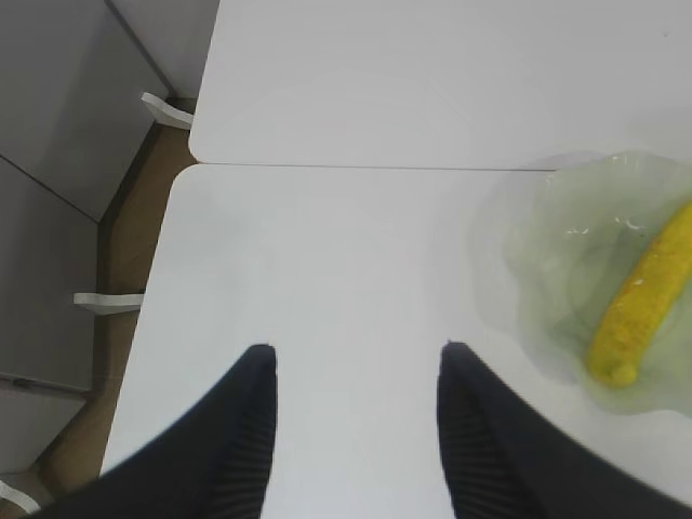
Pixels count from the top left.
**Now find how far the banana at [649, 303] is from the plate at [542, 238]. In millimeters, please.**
about 97 millimeters

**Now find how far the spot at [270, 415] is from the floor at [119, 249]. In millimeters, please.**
about 1369 millimeters

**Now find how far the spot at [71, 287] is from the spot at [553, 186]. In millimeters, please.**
about 1130 millimeters

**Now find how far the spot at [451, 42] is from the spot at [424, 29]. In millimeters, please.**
about 35 millimeters

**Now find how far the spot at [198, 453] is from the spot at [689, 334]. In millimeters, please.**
about 474 millimeters

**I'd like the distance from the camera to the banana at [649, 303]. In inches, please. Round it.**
about 17 inches

